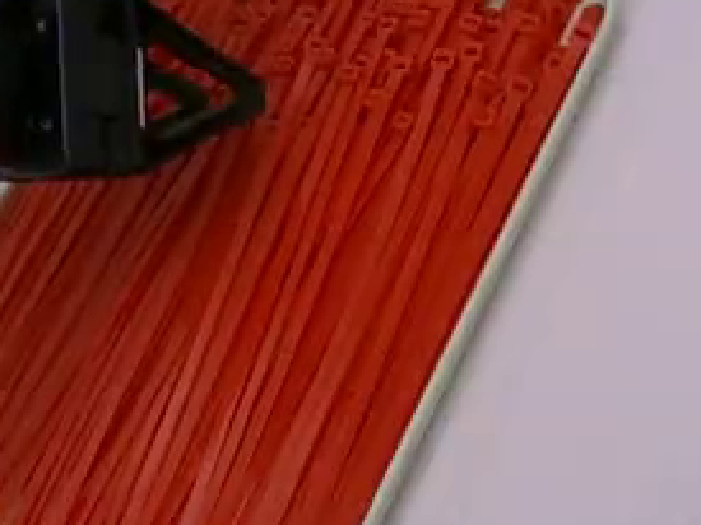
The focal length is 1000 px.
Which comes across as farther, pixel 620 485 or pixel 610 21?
pixel 610 21

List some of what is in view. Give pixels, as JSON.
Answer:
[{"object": "ties", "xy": [238, 342]}]

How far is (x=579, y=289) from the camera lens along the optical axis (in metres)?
0.348

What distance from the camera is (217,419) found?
1.248ft

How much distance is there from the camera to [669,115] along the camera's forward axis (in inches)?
14.39

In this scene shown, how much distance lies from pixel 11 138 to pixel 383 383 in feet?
0.495

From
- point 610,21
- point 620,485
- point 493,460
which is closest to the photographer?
point 620,485

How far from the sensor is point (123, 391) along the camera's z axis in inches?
15.92

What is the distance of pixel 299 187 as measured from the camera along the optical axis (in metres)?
0.413

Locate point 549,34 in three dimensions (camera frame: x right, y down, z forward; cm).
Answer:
(7.9, -9.0, 39.8)

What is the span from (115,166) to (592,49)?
0.181 metres

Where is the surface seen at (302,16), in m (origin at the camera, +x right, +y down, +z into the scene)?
(-0.021, -0.111, 0.464)

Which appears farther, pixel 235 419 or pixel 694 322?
pixel 235 419

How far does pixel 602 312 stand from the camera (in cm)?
33.9

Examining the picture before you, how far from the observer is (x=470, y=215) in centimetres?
37.1

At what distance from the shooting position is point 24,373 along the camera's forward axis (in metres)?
0.441

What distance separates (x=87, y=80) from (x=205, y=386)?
122mm

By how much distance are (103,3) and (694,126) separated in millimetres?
210
